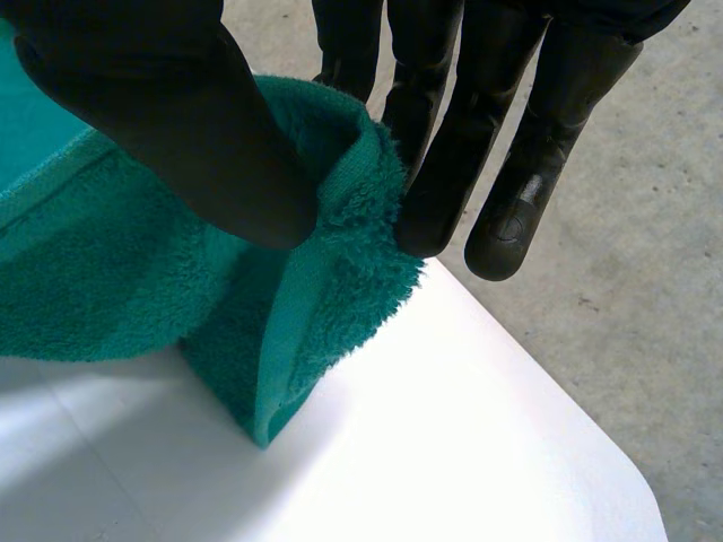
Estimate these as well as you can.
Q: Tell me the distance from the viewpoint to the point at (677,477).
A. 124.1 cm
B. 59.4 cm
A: B
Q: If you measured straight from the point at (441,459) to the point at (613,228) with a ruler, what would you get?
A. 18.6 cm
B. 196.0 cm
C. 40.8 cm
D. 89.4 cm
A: C
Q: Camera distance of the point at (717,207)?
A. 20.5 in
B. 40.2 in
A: A
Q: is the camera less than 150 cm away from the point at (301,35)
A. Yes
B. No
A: A
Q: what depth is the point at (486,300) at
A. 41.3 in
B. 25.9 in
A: B
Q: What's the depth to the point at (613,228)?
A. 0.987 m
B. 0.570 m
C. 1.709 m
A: B
